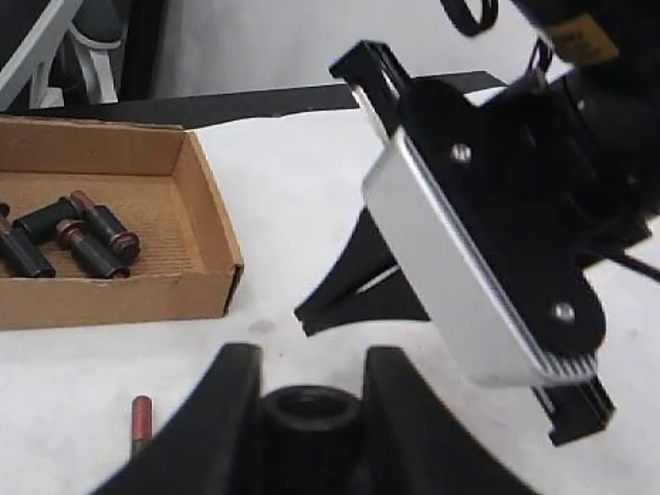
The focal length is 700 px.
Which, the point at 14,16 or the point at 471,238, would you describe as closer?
the point at 471,238

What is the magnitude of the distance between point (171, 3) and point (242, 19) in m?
0.292

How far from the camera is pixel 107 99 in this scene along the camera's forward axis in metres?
0.987

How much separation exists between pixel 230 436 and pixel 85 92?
0.976 meters

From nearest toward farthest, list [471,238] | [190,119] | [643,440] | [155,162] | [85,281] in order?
[471,238], [85,281], [643,440], [155,162], [190,119]

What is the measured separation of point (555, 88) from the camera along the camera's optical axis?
0.221 meters

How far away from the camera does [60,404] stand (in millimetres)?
343

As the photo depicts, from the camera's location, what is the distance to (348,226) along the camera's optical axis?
538 millimetres

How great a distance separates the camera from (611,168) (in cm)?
21.7

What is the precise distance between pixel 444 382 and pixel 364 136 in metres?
0.310

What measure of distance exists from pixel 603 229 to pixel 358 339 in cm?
23.3

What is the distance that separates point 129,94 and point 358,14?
760 mm

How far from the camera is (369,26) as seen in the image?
105.9 centimetres

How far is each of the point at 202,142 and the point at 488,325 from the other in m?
0.448

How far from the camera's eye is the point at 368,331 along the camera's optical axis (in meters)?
0.448

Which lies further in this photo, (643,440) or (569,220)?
(643,440)

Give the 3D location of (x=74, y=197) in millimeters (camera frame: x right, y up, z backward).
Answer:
(-165, 32, -447)

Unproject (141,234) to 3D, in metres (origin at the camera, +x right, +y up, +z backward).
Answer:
(-0.125, 0.009, -0.462)

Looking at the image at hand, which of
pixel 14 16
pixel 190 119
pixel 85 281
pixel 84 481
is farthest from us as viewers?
pixel 14 16

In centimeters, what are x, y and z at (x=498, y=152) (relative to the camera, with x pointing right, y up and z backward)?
(4.7, 2.7, -19.7)

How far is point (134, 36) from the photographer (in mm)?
1539

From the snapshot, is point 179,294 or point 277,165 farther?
point 277,165

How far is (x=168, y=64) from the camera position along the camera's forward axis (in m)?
1.570
